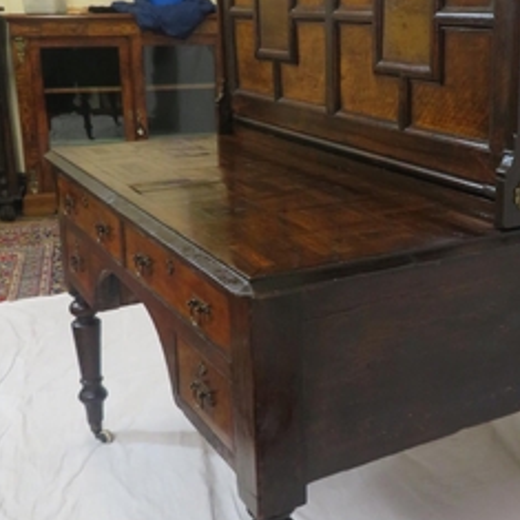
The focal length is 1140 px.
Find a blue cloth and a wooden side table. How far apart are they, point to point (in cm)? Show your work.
Blue cloth: pixel (169, 14), depth: about 393.7 cm
Wooden side table: pixel (82, 85), depth: about 400.9 cm
Gap across the image: about 39.5 cm
Depth gap = 400.9 - 393.7 = 7.2 cm
Distance = sqrt(gap across the image^2 + depth gap^2) = sqrt(39.5^2 + 7.2^2) = 40.2 cm
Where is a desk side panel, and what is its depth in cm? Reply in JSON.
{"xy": [445, 346], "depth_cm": 177.6}
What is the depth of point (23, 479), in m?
2.340
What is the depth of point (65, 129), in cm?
403.2
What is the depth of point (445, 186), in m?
1.895
